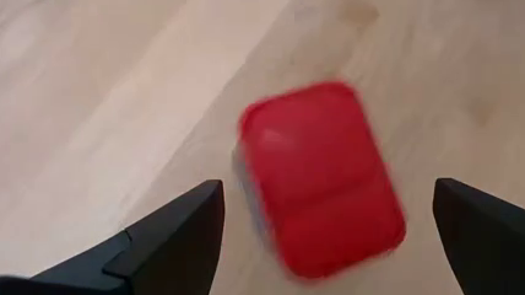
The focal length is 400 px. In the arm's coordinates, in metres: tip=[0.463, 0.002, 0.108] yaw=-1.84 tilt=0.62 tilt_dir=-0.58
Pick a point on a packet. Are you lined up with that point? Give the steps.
Packet: pixel (320, 177)
Spot straight below the gripper: (301, 206)
Error right in the picture ≈ 0.007 m
Error up in the picture ≈ 0.009 m
Picture right, in the arm's axes = (cos(yaw), sin(yaw)) = (cos(-1.84), sin(-1.84)) = (-0.266, -0.964)
Picture up, in the arm's axes = (-sin(yaw), cos(yaw)) = (0.964, -0.266)
Move = error right × picture right + error up × picture up = 0.007 × (-0.266, -0.964) + 0.009 × (0.964, -0.266) = (0.007, -0.009) m
Goal = tip + move = (0.463, 0.002) + (0.007, -0.009) = (0.470, -0.007) m
Length of the move = √(0.007² + (-0.009)²) = 0.011 m
Lined up (within 0.02 m)? 0.011 < 0.02, so yes
